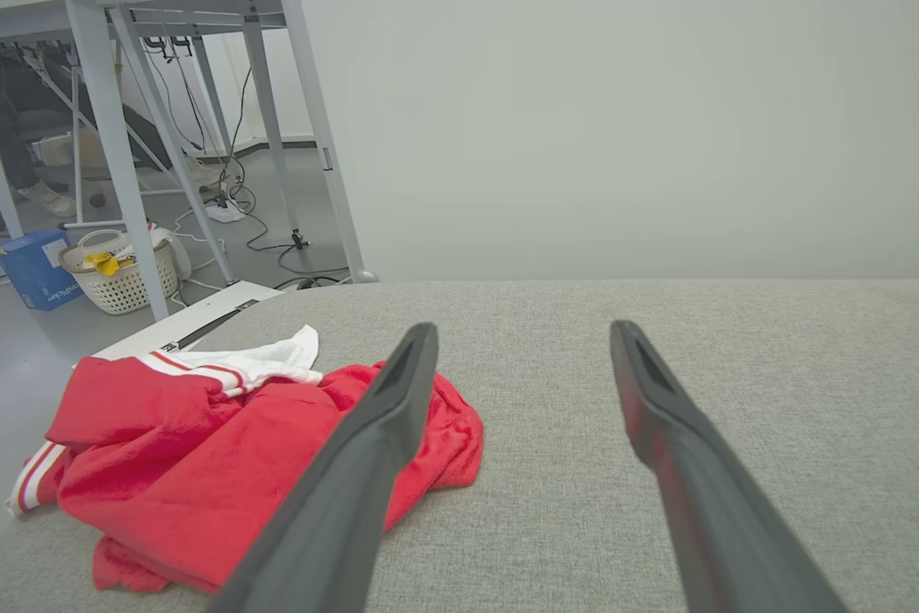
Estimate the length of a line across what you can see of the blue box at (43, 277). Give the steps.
Actual span ≈ 19.7 cm
Opposite edges: (26, 235), (56, 307)
Apparent span = √((56 − 26)² + (307 − 235)²) = 78 px
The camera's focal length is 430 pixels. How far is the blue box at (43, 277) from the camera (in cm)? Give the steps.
Distance from the camera = focal length × actual span ÷ apparent span = 430 × 19.7 ÷ 78 = 108.6 cm
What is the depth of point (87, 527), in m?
0.229
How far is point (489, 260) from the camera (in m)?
0.682
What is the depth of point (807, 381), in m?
0.287
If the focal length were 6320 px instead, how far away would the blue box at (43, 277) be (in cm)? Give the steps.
Distance from the camera = focal length × actual span ÷ apparent span = 6320 × 19.7 ÷ 78 = 1596.2 cm
